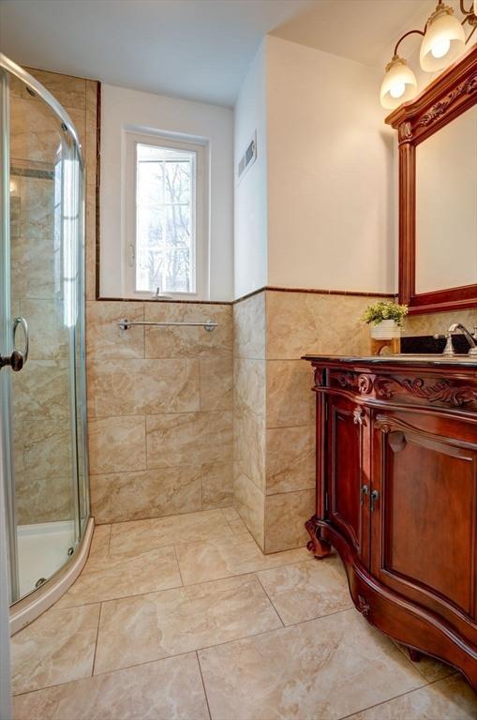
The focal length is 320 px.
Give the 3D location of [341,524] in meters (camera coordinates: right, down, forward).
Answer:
(0.42, 0.66, 1.31)

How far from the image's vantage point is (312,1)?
136 centimetres

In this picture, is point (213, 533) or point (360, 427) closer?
point (360, 427)

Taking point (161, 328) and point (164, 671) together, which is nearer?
point (164, 671)

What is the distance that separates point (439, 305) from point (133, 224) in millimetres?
1657

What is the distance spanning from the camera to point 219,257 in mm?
2006

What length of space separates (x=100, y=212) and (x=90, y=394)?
39.9 inches

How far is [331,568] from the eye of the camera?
1.43 m

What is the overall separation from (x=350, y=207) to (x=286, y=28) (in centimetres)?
83

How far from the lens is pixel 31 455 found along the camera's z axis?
5.03ft

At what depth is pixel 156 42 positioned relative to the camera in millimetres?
1562

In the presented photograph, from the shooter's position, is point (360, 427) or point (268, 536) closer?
point (360, 427)

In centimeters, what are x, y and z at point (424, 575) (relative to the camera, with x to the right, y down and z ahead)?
(53, 61, 92)

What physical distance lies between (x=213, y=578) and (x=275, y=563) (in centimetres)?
29

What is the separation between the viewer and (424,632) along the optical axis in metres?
0.92

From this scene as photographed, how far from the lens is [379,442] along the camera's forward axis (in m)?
1.04

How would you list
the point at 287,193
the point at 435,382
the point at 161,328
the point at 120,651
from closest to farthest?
the point at 435,382 < the point at 120,651 < the point at 287,193 < the point at 161,328

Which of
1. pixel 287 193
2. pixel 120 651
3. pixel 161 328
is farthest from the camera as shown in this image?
pixel 161 328

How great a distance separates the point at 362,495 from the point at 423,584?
0.91 ft

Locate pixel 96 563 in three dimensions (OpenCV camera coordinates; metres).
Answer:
(-0.65, 0.93, 1.48)

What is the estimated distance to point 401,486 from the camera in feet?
3.21

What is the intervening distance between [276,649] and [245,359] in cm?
118

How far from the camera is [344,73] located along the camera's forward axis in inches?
63.4
